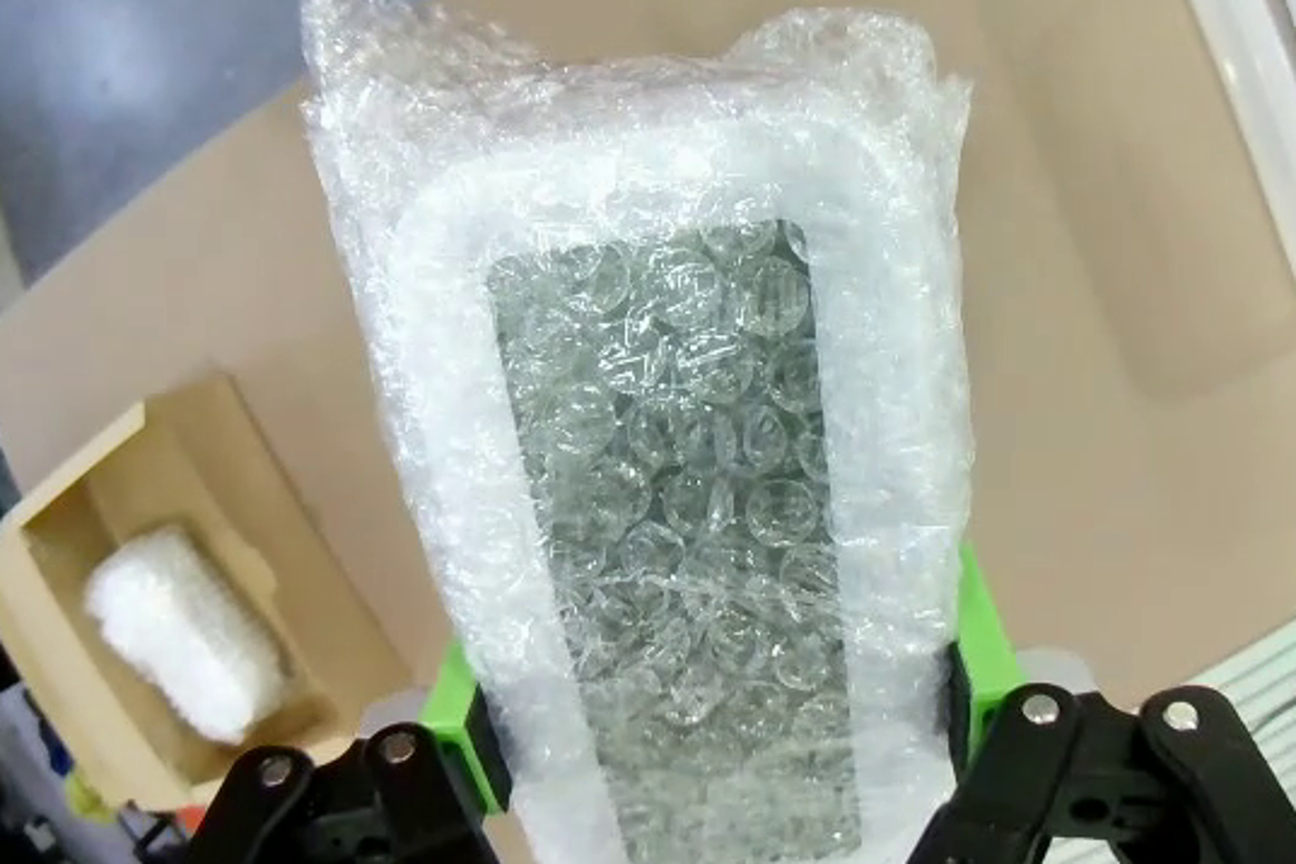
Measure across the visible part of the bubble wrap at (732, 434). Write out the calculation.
Physical size ≈ 7.4 cm
Opposite edges: (390, 439), (969, 432)
Size in pixels = √((969 − 390)² + (439 − 432)²) = 579 px
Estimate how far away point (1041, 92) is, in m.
0.45
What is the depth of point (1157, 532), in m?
0.49
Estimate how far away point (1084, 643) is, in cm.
50.6
